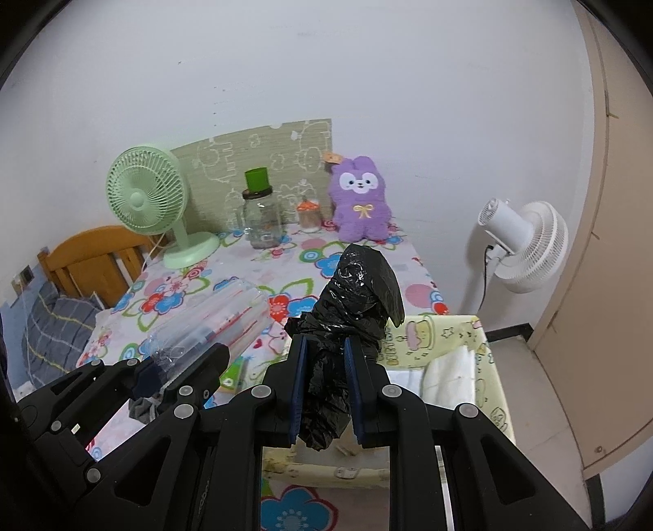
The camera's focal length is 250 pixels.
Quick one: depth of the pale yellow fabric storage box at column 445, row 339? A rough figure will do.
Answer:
Around 24 cm.
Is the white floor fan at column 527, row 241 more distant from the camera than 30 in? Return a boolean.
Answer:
False
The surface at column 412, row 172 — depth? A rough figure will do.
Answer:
Around 61 cm.
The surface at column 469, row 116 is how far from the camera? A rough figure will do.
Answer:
Around 50 cm.
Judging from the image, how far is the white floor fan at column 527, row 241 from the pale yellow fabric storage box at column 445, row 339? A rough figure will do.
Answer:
Around 52 cm.
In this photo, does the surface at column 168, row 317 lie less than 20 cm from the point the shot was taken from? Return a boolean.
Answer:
False
